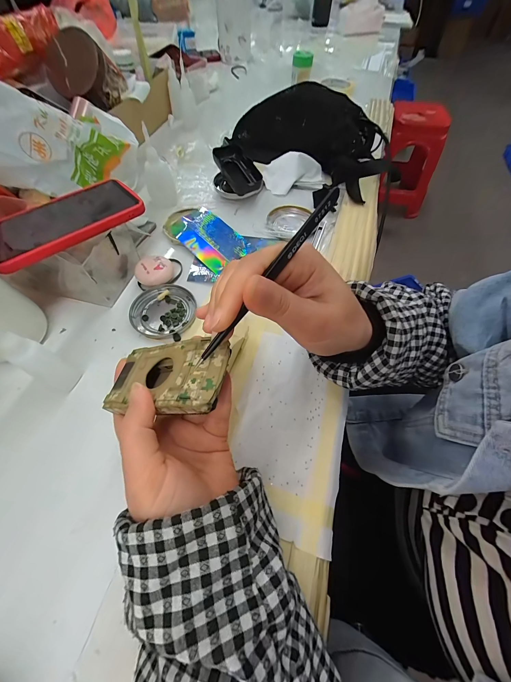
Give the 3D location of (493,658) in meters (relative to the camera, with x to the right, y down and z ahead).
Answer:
(0.134, 0.179, 0.150)

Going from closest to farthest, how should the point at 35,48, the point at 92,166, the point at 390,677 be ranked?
1. the point at 390,677
2. the point at 92,166
3. the point at 35,48

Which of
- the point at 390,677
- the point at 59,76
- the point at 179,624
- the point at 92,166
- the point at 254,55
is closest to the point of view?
the point at 179,624

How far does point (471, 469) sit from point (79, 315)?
0.406 m

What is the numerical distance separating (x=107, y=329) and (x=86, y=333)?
26 millimetres

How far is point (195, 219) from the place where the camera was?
1.358 feet

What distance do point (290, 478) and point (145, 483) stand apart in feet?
0.470

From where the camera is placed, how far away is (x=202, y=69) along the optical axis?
67.2 centimetres

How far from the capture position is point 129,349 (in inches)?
12.14

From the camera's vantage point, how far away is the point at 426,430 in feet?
0.863

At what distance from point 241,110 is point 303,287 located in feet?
3.196

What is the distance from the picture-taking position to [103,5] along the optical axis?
2.070 ft

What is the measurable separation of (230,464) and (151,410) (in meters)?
0.073

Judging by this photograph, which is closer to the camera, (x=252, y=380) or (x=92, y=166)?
(x=252, y=380)

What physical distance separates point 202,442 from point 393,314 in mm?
173

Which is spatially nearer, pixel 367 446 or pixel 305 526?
pixel 305 526

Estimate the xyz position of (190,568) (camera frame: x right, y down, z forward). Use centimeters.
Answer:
(-3.1, 10.9, 12.8)

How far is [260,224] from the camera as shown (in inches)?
16.55

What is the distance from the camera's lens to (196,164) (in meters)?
0.517

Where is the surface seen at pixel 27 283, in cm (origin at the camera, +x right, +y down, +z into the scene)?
(-29.9, -7.6, 35.0)

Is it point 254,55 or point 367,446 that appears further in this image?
point 254,55

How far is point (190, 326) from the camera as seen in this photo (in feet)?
1.073

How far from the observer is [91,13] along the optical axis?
636 millimetres
